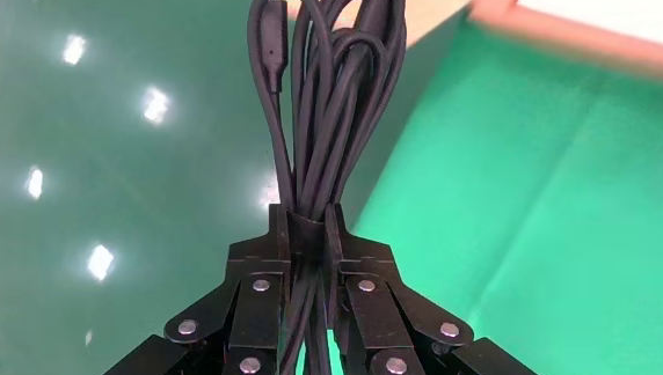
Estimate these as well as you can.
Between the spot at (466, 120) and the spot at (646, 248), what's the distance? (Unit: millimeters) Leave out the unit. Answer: 128
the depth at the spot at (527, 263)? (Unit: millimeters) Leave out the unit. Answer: 330
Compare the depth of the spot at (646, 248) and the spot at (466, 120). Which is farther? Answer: spot at (466, 120)
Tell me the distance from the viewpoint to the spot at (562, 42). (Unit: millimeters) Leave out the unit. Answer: 323
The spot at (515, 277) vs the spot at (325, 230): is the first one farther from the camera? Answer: yes
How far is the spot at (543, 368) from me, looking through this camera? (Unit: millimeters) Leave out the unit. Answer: 323
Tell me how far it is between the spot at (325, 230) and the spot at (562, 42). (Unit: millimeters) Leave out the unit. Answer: 243
